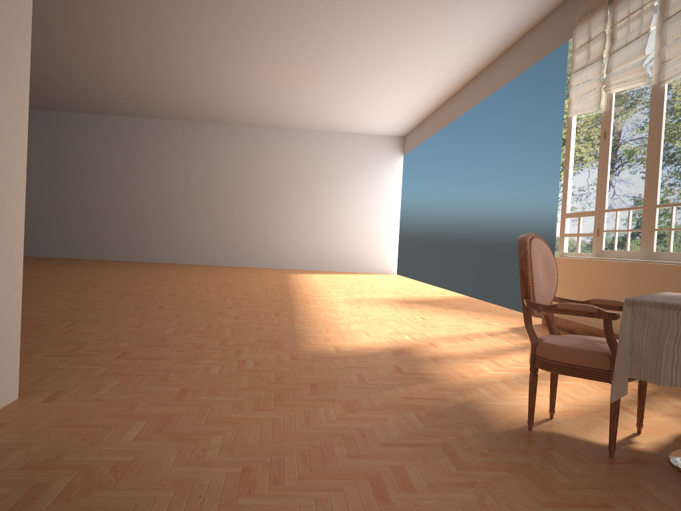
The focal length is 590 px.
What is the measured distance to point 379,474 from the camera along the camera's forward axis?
214 centimetres

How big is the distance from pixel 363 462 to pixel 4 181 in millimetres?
1954

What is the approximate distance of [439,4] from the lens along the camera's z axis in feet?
25.2

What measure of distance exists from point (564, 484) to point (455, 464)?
15.4 inches

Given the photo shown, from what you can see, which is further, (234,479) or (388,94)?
(388,94)

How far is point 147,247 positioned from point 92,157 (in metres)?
2.88

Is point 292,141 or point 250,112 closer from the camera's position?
point 250,112

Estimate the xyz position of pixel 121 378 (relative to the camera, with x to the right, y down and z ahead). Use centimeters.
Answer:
(-124, 65, 333)

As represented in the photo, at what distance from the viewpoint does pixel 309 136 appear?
16802 mm

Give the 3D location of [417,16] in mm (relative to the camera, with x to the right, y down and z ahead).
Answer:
(1060, -3391, 8142)

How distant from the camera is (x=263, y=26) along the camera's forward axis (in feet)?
28.9

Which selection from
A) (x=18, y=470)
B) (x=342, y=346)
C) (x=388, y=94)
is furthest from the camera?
(x=388, y=94)

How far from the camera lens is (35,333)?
461cm

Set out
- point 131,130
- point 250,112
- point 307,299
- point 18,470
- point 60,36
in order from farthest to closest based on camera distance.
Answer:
point 131,130
point 250,112
point 60,36
point 307,299
point 18,470

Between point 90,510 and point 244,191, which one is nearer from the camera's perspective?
point 90,510

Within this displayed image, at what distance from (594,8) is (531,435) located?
5.41m

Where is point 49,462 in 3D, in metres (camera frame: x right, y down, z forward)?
(-1.03, 0.71, 2.08)

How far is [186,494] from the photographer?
74.3 inches

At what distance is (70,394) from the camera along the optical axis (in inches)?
116

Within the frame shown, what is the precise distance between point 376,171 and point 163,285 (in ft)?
29.8

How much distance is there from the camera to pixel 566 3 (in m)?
7.30

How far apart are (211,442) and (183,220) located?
48.6ft

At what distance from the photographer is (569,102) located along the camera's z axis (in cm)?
689
